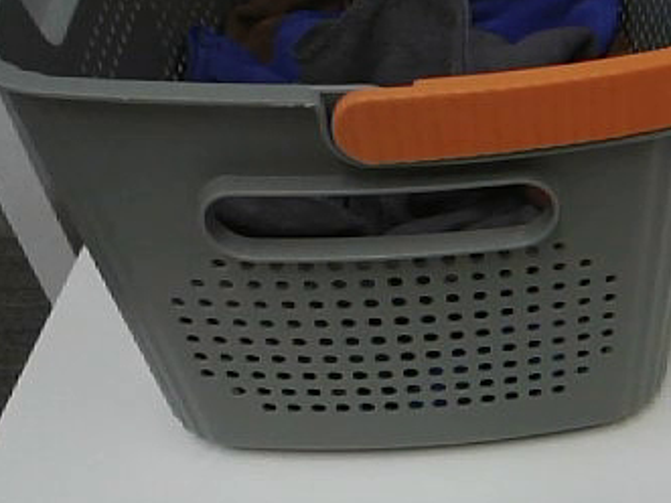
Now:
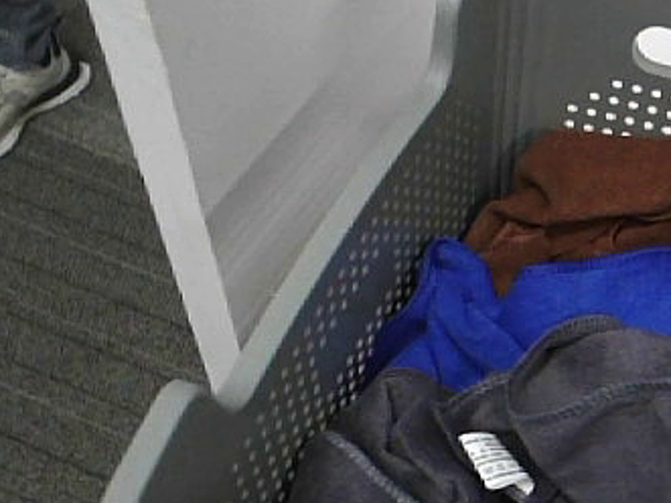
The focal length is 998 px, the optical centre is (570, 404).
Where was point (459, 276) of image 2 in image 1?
[226, 52]
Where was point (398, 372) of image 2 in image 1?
hidden
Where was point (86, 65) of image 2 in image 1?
out of view
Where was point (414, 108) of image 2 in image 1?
out of view
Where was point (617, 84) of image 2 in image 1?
out of view
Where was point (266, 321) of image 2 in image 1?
[55, 4]
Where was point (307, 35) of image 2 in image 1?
out of view
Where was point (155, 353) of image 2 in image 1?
out of view
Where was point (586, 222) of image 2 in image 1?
[322, 1]
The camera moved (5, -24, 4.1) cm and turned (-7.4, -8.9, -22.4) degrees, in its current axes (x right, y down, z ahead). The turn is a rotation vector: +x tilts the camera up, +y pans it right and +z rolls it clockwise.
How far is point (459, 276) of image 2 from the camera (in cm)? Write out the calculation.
Match in image 1: (226, 52)
Lens distortion: small
Without the rotation = (226, 52) rotated by (7.4, 8.9, 22.4) degrees = (560, -165)
Disparity in y = -165 - 276 = -441 px
Pixels from centre = -165 - 404 = -569 px
Depth = (focal length * move down - pixels from centre * move ahead) / disparity = (998 * (-24) - (-569) * 4.1) / (-441) = (-23952 - (-2332.9)) / (-441) = -21619.1 / (-441) = 49.0 cm
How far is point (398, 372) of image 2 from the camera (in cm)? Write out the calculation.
Match in image 1: hidden, so can't triangulate
Depth by eye ≈ 44.2 cm
